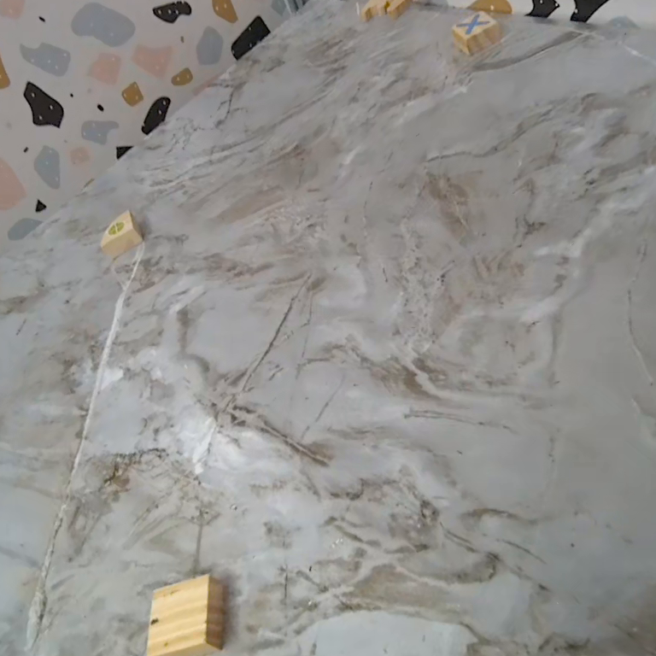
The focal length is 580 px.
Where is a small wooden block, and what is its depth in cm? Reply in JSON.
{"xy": [186, 605], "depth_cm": 26.4}
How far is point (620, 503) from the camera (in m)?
0.242
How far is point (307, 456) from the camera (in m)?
0.306
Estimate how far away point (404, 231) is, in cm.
38.2
